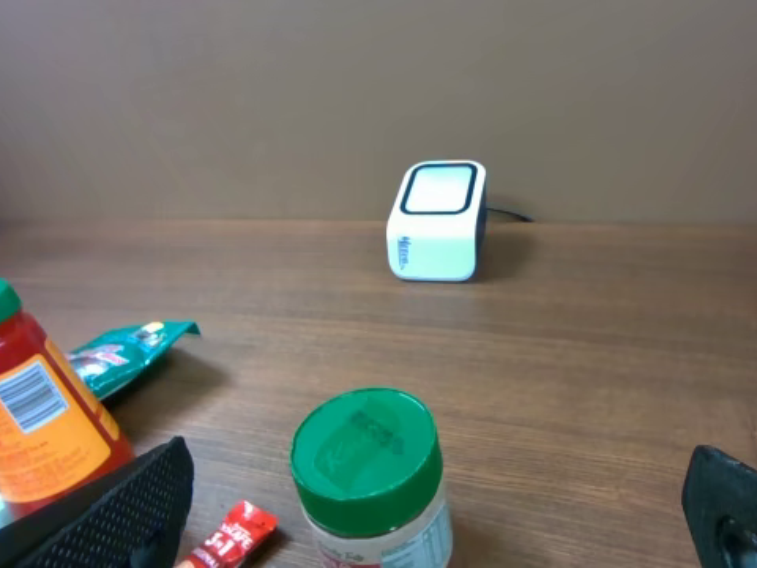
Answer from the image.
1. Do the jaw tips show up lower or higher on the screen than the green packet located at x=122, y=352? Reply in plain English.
In the frame, the jaw tips appear lower than the green packet located at x=122, y=352.
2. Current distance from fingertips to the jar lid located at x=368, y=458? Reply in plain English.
Roughly 0.129 metres.
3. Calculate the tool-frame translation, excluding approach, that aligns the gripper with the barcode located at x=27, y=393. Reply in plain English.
The alignment correction needed for the barcode located at x=27, y=393 in the end effector's frame is 0.199 metres left and 0.079 metres down.
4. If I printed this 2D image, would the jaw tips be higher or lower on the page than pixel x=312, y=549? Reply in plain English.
The jaw tips are higher in the 2D image.
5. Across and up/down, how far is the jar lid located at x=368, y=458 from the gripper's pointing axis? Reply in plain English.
Aligning the claw with the jar lid located at x=368, y=458 in the gripper's own frame takes 0.030 metres left and 0.085 metres down.
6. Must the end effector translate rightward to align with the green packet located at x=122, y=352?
No.
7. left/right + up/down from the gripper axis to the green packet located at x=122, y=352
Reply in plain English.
The gripper should go 0.239 metres left and 0.135 metres down.
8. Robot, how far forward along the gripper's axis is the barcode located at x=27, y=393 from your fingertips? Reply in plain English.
Still 0.126 metres.
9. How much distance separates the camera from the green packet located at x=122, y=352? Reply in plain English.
It's about 0.382 metres away.
